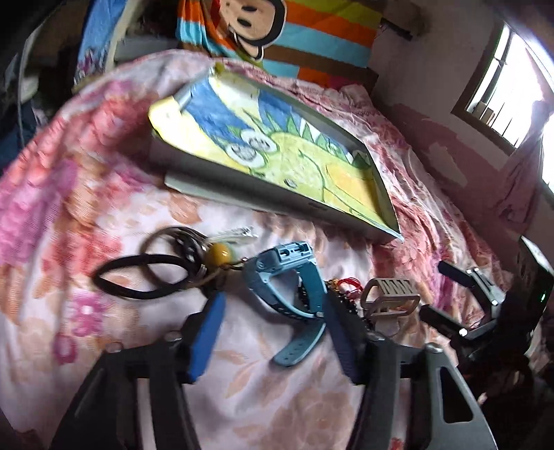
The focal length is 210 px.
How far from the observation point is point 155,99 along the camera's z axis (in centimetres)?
22.1

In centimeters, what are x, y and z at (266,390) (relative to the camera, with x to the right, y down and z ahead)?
(-0.5, 9.7, 11.3)

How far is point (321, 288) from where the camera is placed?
0.168 metres

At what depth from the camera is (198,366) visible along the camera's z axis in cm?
6.9

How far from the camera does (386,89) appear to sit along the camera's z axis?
1310 mm

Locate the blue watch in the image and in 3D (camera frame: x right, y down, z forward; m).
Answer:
(291, 287), at (0.015, 0.039, 0.177)

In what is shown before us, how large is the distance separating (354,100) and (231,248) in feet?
5.154

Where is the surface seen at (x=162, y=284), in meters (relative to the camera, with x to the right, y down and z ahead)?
(-0.076, 0.029, 0.129)

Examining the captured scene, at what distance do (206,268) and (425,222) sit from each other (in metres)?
0.435

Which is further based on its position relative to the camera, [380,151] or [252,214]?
[380,151]

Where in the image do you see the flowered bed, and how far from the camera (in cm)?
(104, 215), 12.1 cm

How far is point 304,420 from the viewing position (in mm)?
98

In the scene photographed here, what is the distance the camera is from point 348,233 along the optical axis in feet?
0.902

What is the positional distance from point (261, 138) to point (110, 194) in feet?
0.694

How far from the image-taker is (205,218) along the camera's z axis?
0.573 feet

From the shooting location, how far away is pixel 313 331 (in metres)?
0.153

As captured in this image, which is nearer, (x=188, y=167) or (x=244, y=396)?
(x=244, y=396)

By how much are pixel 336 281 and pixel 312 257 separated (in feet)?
0.180

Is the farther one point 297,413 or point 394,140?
point 394,140
